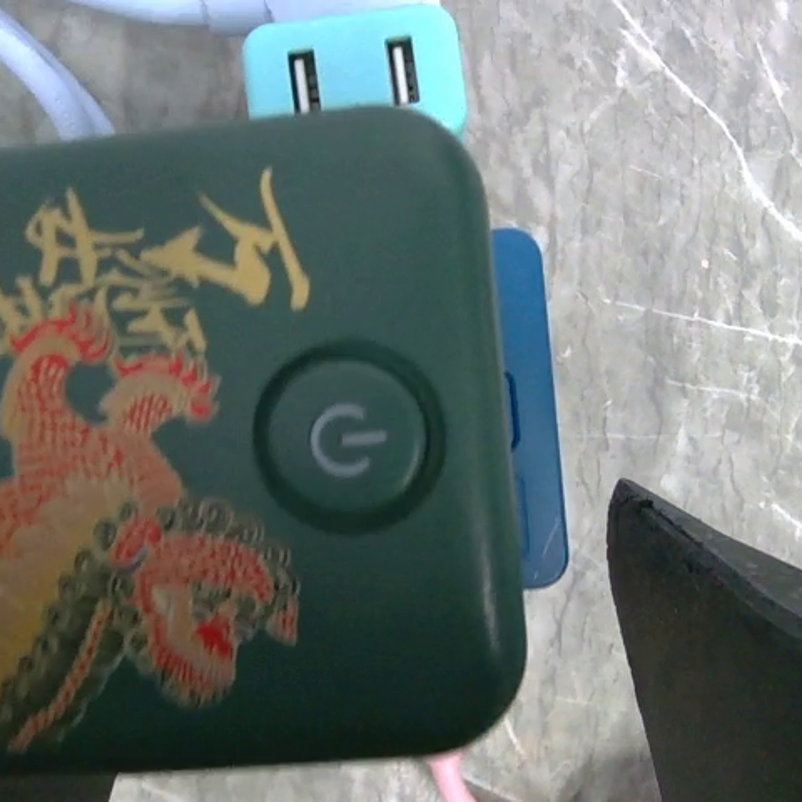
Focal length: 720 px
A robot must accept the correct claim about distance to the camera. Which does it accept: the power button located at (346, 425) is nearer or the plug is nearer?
the power button is nearer
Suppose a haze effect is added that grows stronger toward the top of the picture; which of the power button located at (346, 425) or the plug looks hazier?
the plug
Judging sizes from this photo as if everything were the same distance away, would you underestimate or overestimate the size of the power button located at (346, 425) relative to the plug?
overestimate
